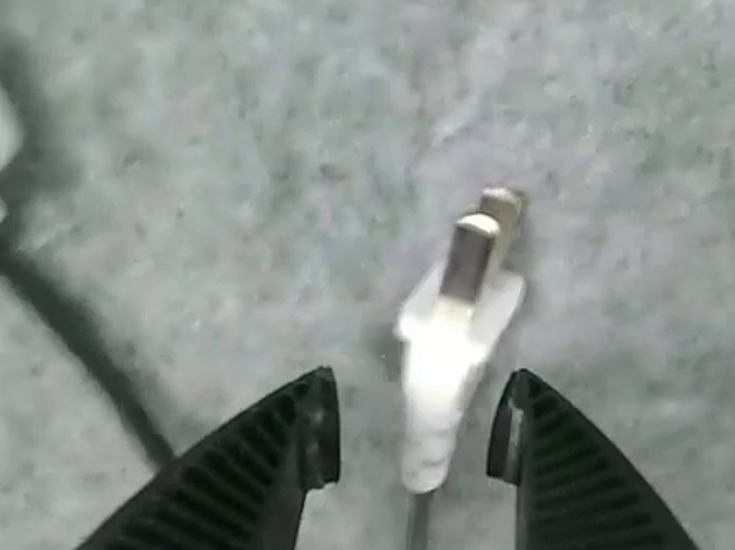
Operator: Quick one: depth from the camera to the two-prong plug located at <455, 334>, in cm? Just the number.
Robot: 12.9
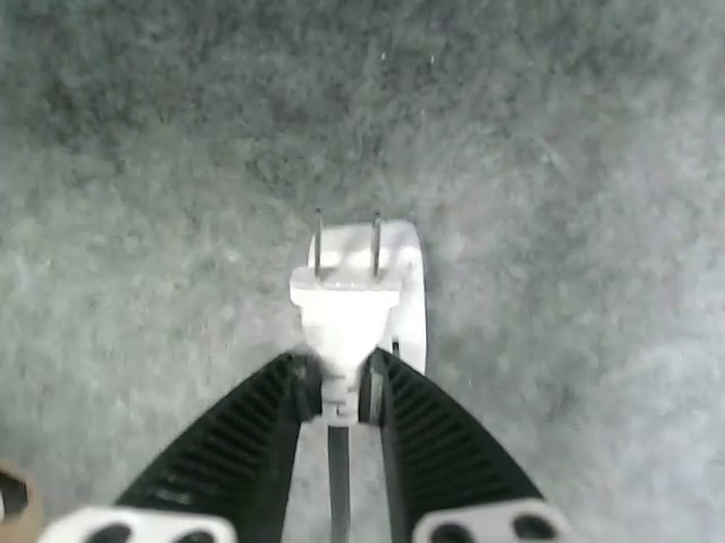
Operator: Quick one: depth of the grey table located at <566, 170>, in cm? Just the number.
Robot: 15.1
